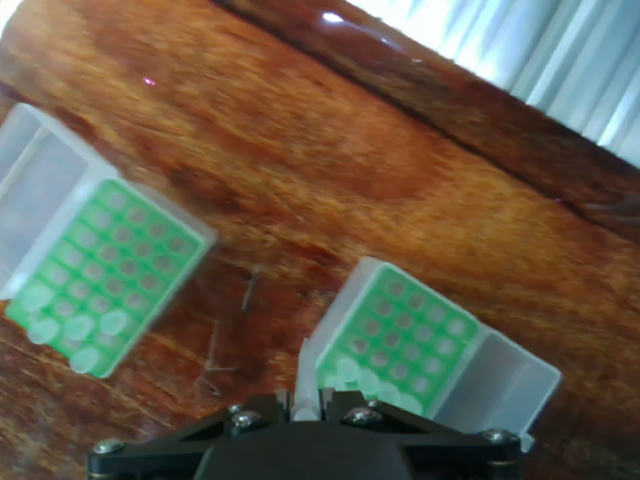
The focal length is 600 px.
Of point (x=146, y=264) and point (x=523, y=52), the camera is closer to point (x=146, y=264).
Measured from the camera, point (x=295, y=331) is 0.576 m away.
A string stretched from point (x=411, y=316) to point (x=523, y=52) would measure 0.294 m.
